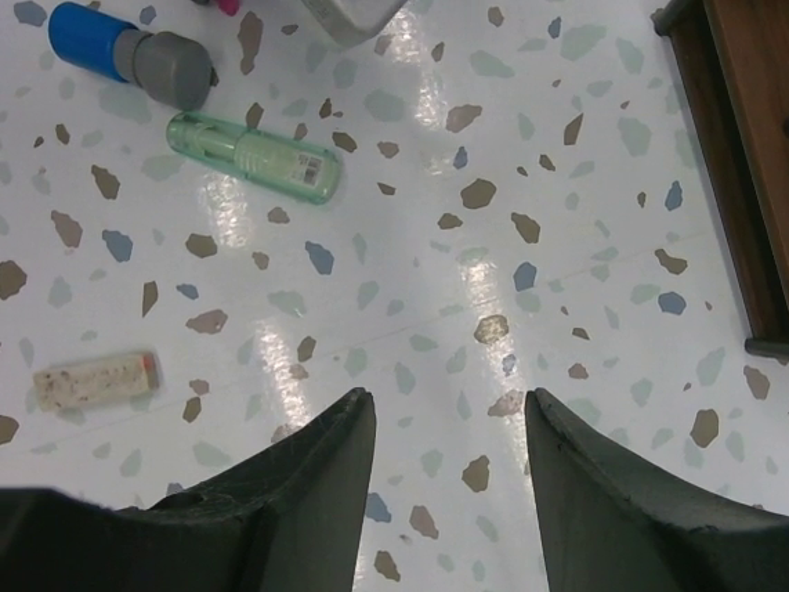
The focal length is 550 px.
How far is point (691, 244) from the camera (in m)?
0.29
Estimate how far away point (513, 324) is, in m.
0.29
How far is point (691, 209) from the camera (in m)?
0.29
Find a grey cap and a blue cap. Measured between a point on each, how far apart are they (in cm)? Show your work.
Grey cap: pixel (167, 64), depth ≈ 24.5 cm
Blue cap: pixel (84, 35), depth ≈ 24.6 cm
Offset in the image plane ≈ 4.1 cm
Depth offset = 24.6 - 24.5 = 0.1 cm
Straight-line distance = sqrt(offset in the image plane^2 + depth offset^2) = sqrt(4.1^2 + 0.1^2) = 4.1 cm
